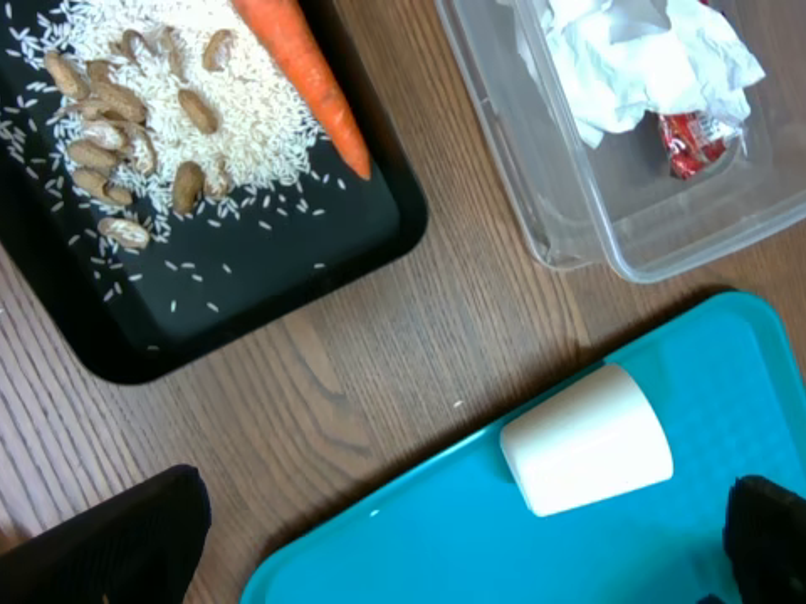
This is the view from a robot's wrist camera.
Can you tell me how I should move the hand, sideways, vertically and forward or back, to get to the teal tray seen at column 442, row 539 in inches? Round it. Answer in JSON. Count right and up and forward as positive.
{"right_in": -1, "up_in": -9, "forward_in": 7}

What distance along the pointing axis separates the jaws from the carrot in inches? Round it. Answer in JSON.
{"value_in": 9}

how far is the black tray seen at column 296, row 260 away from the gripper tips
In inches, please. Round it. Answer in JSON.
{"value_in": 10}

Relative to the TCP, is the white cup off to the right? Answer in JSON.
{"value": true}

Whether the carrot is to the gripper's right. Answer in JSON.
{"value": false}

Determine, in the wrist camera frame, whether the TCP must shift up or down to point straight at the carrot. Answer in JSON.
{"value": "up"}

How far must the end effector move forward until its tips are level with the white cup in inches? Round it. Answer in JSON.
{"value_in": 7}

